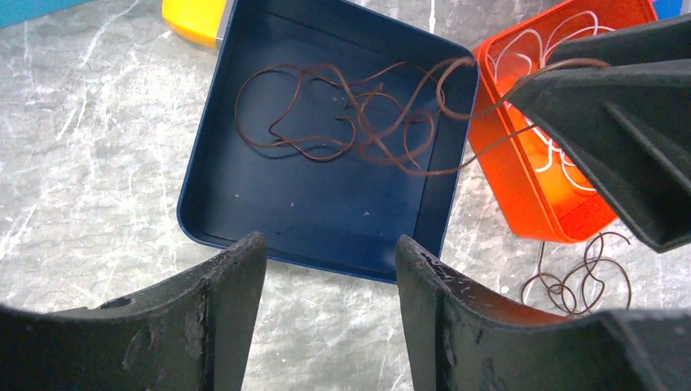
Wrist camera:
distance from fingertips to the orange tray at x=536, y=195?
1. 4.9 inches 2. 8.3 inches
=> 2.
After going 7.8 inches forward, am I still short of the dark blue tray at x=332, y=211?
1. Yes 2. No
=> 2.
